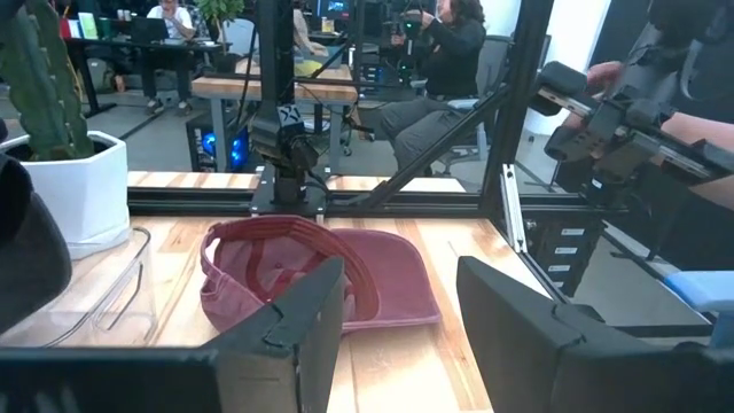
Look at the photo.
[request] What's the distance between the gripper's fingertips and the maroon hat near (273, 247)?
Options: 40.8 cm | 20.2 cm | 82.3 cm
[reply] 40.8 cm
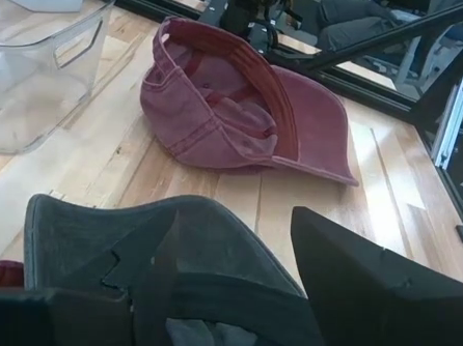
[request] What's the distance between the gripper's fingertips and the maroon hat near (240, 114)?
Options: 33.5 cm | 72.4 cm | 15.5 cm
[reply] 33.5 cm
